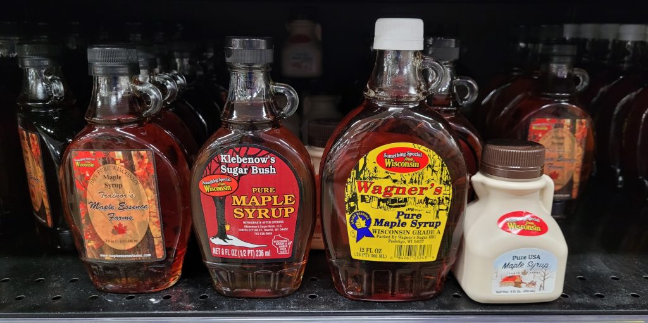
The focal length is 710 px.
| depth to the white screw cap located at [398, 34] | 18 inches |
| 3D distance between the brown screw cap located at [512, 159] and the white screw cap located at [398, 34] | 4 inches |
